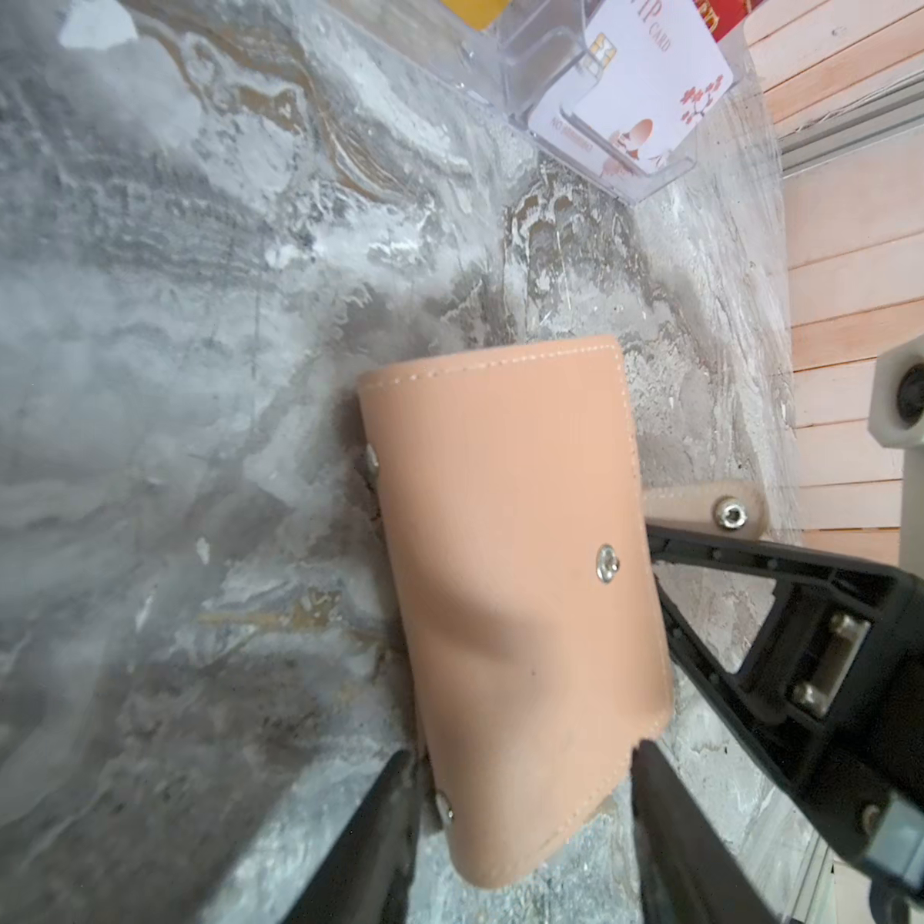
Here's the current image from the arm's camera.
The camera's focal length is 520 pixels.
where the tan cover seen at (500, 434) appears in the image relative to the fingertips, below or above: above
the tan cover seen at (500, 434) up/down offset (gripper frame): up 0.05 m
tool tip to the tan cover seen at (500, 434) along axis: 0.04 m
